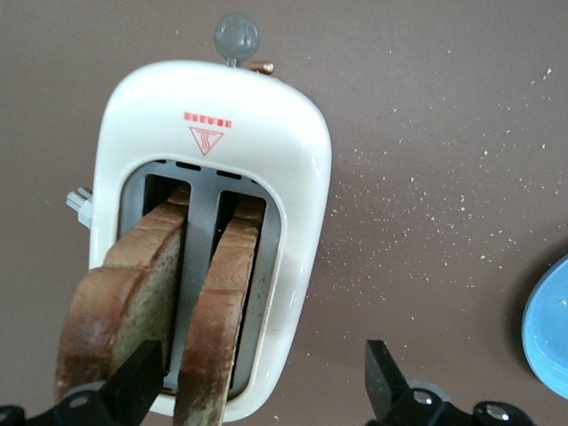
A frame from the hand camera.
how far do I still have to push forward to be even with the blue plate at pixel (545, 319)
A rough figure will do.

roughly 18 cm

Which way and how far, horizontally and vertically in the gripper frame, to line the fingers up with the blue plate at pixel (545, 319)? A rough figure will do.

28 cm right and 6 cm down

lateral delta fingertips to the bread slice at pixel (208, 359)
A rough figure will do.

2 cm left

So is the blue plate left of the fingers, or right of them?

right

